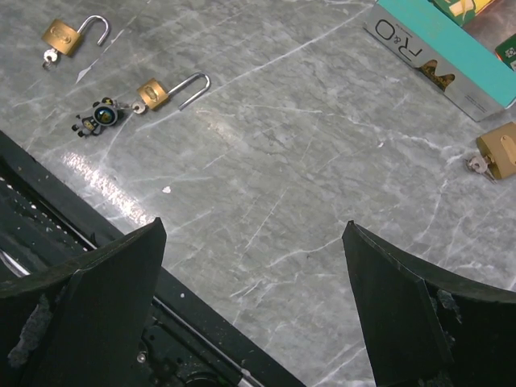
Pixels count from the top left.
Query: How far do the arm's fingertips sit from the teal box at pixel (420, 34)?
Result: About 32.8 cm.
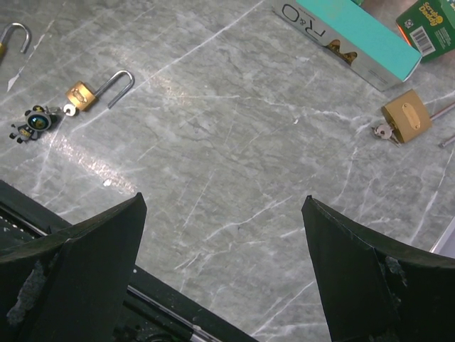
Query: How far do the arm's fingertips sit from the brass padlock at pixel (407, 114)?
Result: About 33.2 cm.
